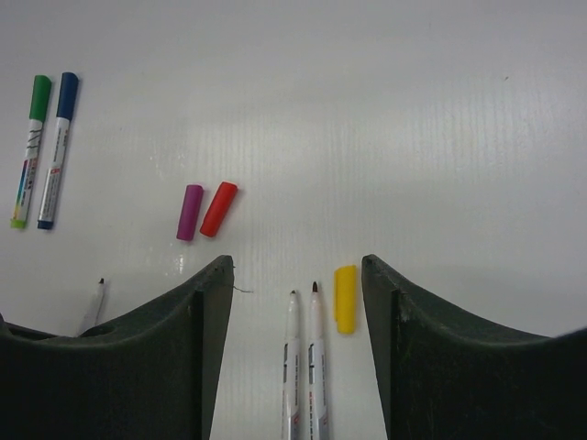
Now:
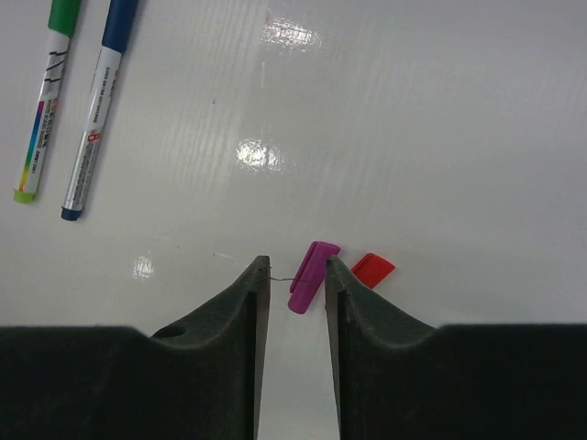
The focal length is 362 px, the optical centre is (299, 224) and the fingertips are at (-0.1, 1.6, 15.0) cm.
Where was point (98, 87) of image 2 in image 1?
[55, 140]
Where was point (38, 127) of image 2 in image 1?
[24, 176]
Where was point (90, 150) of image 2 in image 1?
[53, 180]
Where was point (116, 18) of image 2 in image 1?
[63, 101]
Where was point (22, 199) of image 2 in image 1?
[16, 225]
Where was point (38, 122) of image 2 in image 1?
[24, 173]
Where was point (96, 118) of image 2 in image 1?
[55, 159]
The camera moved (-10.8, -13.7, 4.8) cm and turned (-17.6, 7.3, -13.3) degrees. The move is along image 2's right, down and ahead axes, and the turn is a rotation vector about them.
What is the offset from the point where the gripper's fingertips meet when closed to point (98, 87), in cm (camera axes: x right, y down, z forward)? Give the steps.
In image 1: (55, 140)
Lens distortion: small
Without the rotation = (55, 140) rotated by (17.6, -7.3, 13.3) degrees = (-21, -89)
Parallax in y = -89 - 87 = -176 px
Pixels from centre = -89 - 224 = -313 px
Depth = (focal length * move down - pixels from centre * move ahead) / parallax = (362 * (-13.7) - (-313) * 4.8) / (-176) = (-4959.4 - (-1502.4)) / (-176) = -3457 / (-176) = 19.6 cm
Right of the camera: about -11.0 cm
Down from the camera: about -7.6 cm
From the fingertips = (right, down, depth) - fingertips = (-11.0, -7.6, 19.6) - (-0.1, 1.6, 15.0) = (-10.9, -9.2, 4.6) cm
Between the fingers? no
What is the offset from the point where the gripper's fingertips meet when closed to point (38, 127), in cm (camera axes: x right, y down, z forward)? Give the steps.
In image 1: (24, 176)
Lens distortion: small
Without the rotation = (24, 176) rotated by (17.6, -7.3, 13.3) degrees = (-64, -49)
Parallax in y = -49 - 127 = -176 px
Pixels from centre = -49 - 224 = -273 px
Depth = (focal length * move down - pixels from centre * move ahead) / parallax = (362 * (-13.7) - (-273) * 4.8) / (-176) = (-4959.4 - (-1310.4)) / (-176) = -3649 / (-176) = 20.7 cm
Right of the camera: about -15.2 cm
Down from the camera: about -5.7 cm
From the fingertips = (right, down, depth) - fingertips = (-15.2, -5.7, 20.7) - (-0.1, 1.6, 15.0) = (-15.1, -7.3, 5.7) cm
Between the fingers? no
